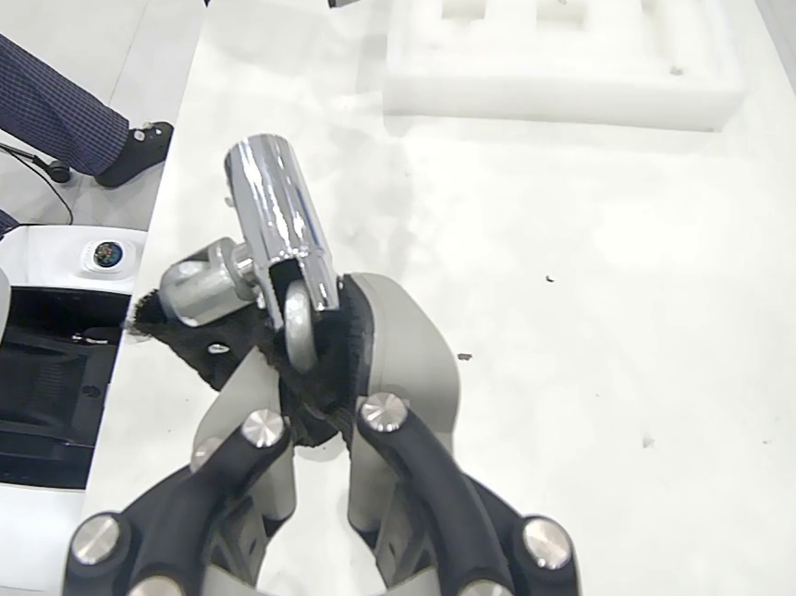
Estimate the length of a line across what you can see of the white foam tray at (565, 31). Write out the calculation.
Physical size ≈ 31.0 cm
Edges: (390, 18), (739, 38)
Size in the image = √((739 − 390)² + (38 − 18)²) = 350 px
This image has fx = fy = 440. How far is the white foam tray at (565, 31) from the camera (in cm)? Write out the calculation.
Depth = focal length × physical size / size in the image = 440 × 31.0 / 350 = 39.0 cm
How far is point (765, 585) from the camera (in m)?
0.254
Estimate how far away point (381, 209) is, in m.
0.390
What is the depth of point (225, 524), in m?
0.073
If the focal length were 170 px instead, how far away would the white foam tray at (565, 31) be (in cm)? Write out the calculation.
Depth = focal length × physical size / size in the image = 170 × 31.0 / 350 = 15.1 cm
